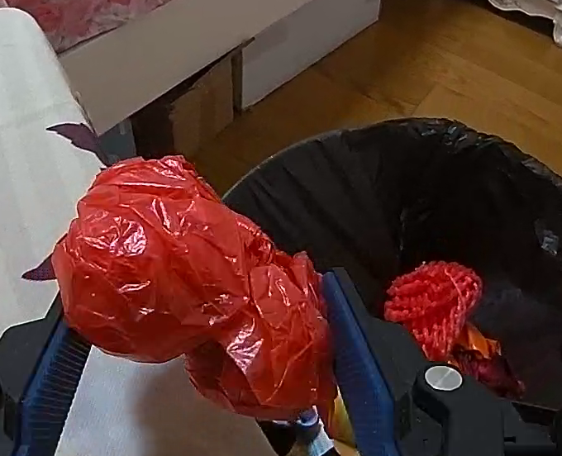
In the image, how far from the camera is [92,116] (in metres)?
0.72

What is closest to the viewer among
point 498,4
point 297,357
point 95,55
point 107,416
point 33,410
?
point 33,410

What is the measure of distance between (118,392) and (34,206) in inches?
3.32

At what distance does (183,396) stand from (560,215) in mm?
269

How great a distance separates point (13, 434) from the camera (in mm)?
65

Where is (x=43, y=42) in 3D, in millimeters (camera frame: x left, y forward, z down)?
(136, 257, -105)

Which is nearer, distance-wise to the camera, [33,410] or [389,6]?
[33,410]

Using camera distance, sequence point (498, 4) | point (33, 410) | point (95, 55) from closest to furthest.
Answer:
1. point (33, 410)
2. point (95, 55)
3. point (498, 4)

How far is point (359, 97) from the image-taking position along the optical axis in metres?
1.25

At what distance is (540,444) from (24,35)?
30.7 cm

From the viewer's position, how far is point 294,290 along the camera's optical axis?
103mm

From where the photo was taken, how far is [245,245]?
0.340ft

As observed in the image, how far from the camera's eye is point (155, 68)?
0.78 m

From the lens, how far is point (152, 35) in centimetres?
72.8

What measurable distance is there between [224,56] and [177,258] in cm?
88.3

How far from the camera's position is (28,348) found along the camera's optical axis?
82mm

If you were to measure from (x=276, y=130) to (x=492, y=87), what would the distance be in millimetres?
656

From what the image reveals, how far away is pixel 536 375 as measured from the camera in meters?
0.28

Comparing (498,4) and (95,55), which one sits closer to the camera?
(95,55)

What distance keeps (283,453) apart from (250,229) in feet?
0.60

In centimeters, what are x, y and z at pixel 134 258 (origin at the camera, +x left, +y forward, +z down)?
(2.6, 8.9, 0.6)

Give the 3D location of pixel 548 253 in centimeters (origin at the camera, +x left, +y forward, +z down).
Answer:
(-18.2, 31.3, 2.2)

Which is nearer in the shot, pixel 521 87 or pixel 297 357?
pixel 297 357
